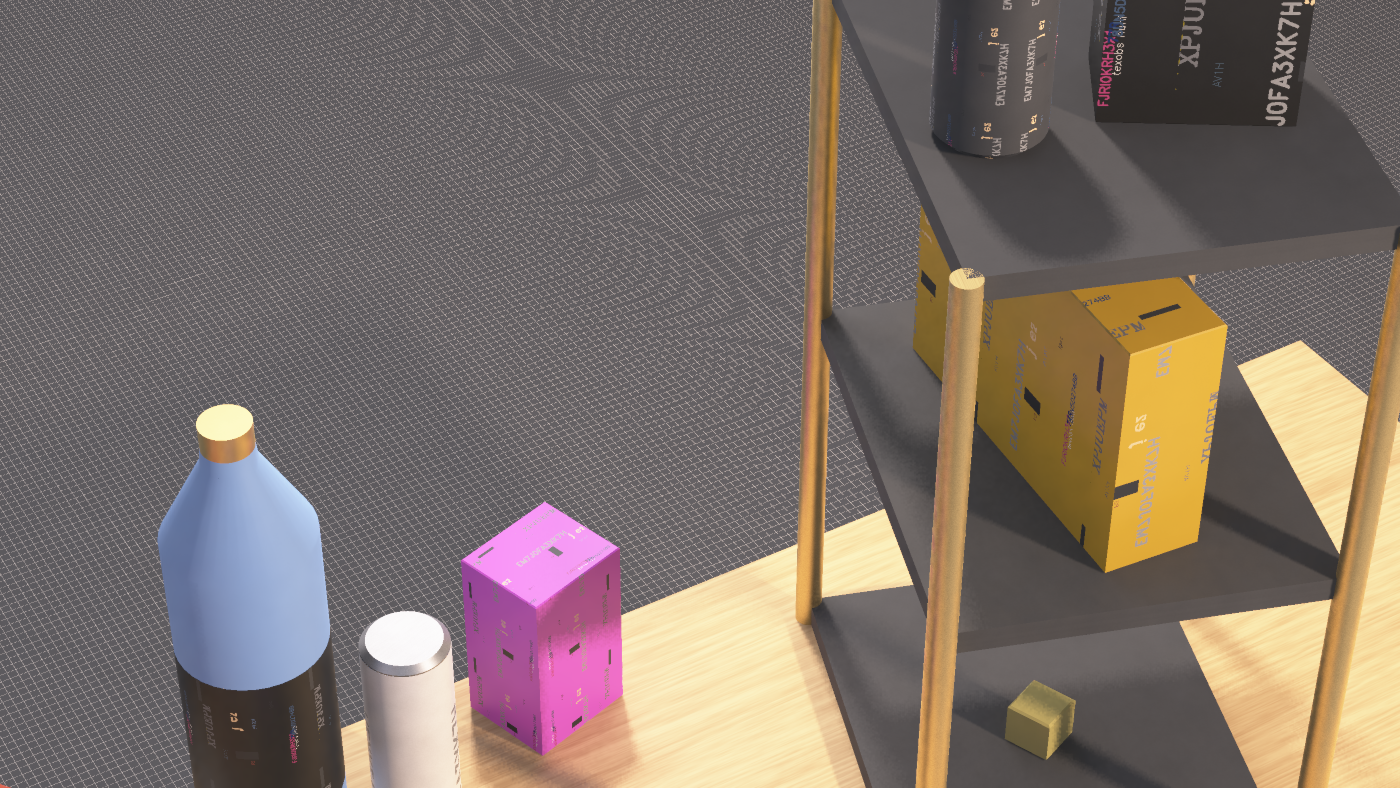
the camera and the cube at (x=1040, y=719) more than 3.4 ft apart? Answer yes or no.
Yes
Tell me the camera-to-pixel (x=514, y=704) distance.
Maybe 6.1 ft.
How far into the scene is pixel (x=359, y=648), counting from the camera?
5.7 ft or so.
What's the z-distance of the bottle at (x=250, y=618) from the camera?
About 5.4 ft from the camera.
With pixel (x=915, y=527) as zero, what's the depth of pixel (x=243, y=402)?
Looks like 6.1 ft.
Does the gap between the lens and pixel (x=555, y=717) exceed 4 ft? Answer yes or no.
Yes
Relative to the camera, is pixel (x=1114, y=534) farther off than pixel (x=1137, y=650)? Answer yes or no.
No
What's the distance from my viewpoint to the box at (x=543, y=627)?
Maybe 5.9 ft.
